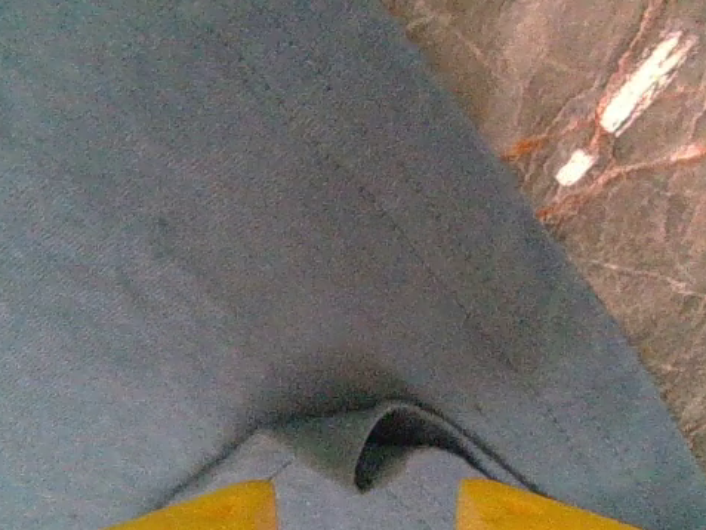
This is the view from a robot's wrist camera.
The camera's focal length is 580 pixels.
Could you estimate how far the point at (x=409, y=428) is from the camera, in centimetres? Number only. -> 11.0
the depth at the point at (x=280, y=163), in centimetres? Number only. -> 8.7
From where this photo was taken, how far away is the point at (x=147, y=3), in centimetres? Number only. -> 7.7
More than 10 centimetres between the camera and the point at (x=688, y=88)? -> no
